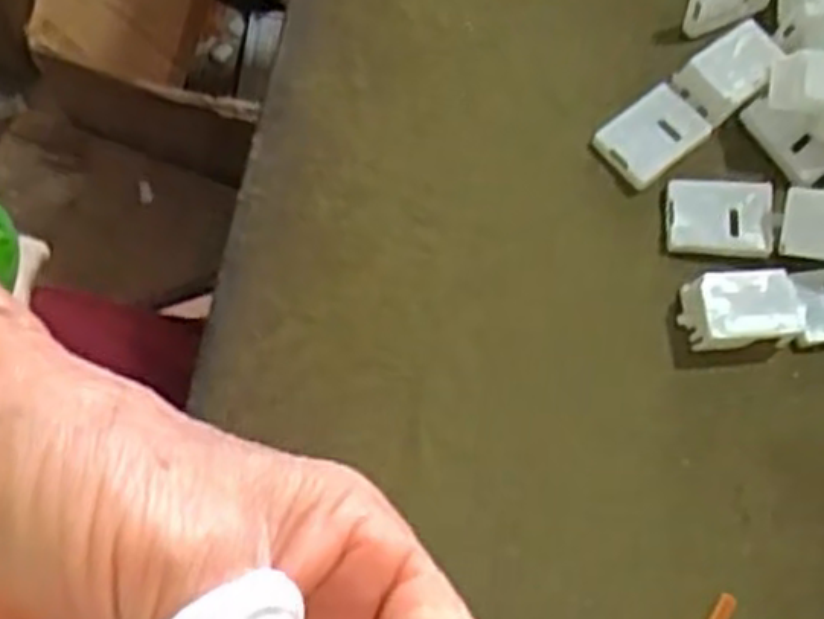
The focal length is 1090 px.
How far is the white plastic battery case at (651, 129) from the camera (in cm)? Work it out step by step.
Edges: (610, 169), (690, 103)
Real size ≈ 2.8 cm
Size in the image = √((690 - 610)² + (169 - 103)²) = 104 px
Distance = focal length × real size / size in the image = 1090 × 2.8 / 104 = 29.3 cm
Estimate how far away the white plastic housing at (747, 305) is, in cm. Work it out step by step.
Edges: (676, 317), (804, 309)
Real size ≈ 3.2 cm
Size in the image = √((804 - 676)² + (317 - 309)²) = 128 px
Distance = focal length × real size / size in the image = 1090 × 3.2 / 128 = 27.2 cm
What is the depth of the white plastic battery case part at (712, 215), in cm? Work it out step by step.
Edges: (663, 219), (774, 219)
Real size ≈ 2.9 cm
Size in the image = 774 - 663 = 111 px
Distance = focal length × real size / size in the image = 1090 × 2.9 / 111 = 28.5 cm
